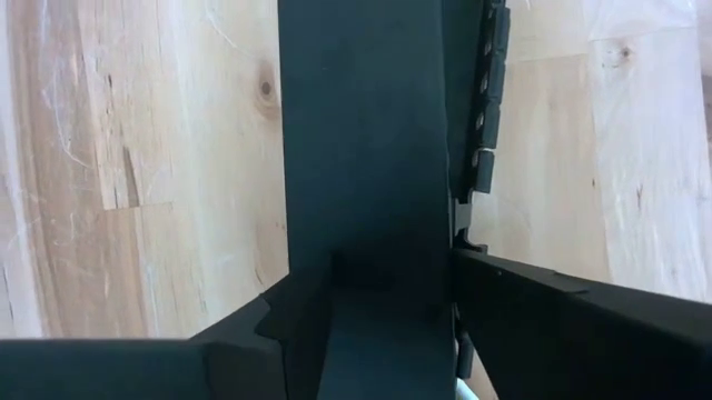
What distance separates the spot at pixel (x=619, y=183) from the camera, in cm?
15.1 cm
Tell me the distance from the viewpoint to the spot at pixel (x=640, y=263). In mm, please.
152 mm
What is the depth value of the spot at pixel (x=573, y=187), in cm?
15.3 cm
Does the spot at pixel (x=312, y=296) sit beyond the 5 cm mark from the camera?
Yes
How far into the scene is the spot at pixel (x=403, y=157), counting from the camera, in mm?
97 mm
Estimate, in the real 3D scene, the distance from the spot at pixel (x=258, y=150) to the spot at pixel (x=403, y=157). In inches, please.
3.4 in
